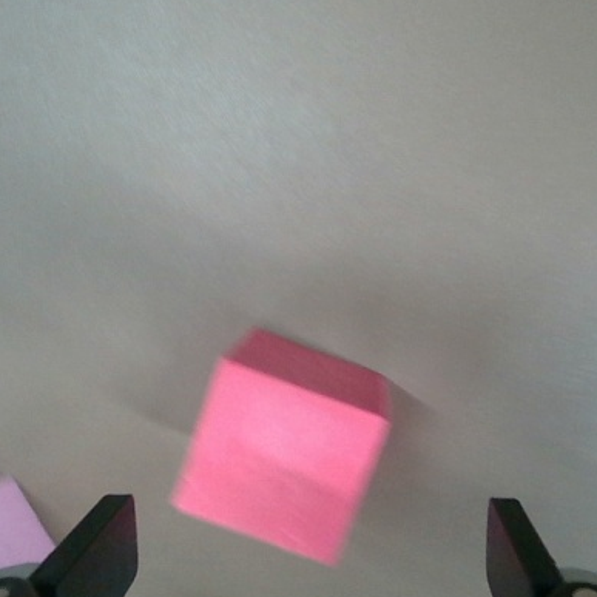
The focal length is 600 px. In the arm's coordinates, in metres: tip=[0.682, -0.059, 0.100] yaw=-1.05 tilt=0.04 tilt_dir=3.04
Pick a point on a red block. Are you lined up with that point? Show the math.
Red block: at (286, 462)
Where the gripper would land: (322, 466)
Error right in the picture ≈ -0.013 m
Error up in the picture ≈ 0.001 m
Picture right, in the arm's axes = (cos(yaw), sin(yaw)) = (cos(-1.05), sin(-1.05)) = (0.498, -0.867)
Picture up, in the arm's axes = (-sin(yaw), cos(yaw)) = (0.867, 0.498)
Move = error right × picture right + error up × picture up = -0.013 × (0.498, -0.867) + 0.001 × (0.867, 0.498) = (-0.006, 0.012) m
Goal = tip + move = (0.682, -0.059) + (-0.006, 0.012) = (0.676, -0.047) m
Distance to move = √((-0.006)² + 0.012²) = 0.013 m
Lined up (within 0.02 m)? 0.013 < 0.02, so yes
